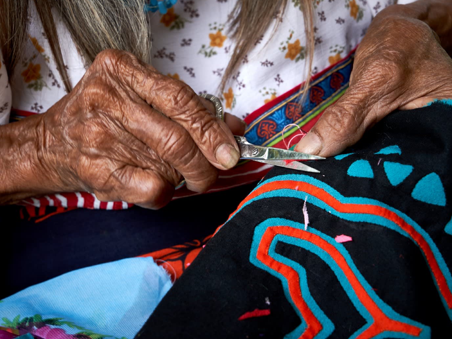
- What is the range offset of the point at <34, 54> behind the small metal scissors seen at <266, 150>? Roughly is fine. Use a full sentence.
- Compared with the small metal scissors seen at <266, 150>, the point at <34, 54> is farther from the lens by 2 in.
- What is the range offset of the point at <263, 26> behind the point at <401, 259>? Roughly is fine. Use a full sentence.
- Compared with the point at <401, 259>, the point at <263, 26> is farther from the lens by 6 in.
- dist the small metal scissors seen at <266, 150> to the point at <401, 259>? Roughly is fine. Use a full sentence.
- Measured point to point, the small metal scissors seen at <266, 150> and the point at <401, 259> are 4 in apart.
- Distance of the point at <119, 111> from the lens? Roughly is fine. Use a full sentence.
- The point at <119, 111> appears at a camera distance of 14 in.
